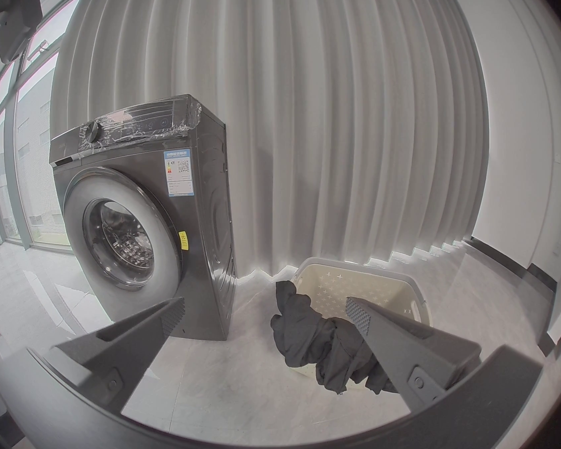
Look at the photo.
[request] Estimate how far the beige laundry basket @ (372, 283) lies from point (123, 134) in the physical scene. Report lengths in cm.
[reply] About 84.5 cm
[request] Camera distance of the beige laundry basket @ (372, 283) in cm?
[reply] About 54.1 cm
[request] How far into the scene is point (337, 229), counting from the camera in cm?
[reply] About 97.1 cm
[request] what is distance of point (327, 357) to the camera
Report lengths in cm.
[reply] About 34.3 cm
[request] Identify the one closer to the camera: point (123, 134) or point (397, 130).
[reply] Point (123, 134)
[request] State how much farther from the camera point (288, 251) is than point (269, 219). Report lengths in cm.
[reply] About 17.5 cm
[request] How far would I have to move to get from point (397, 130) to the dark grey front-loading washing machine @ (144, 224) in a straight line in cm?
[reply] About 121.7 cm
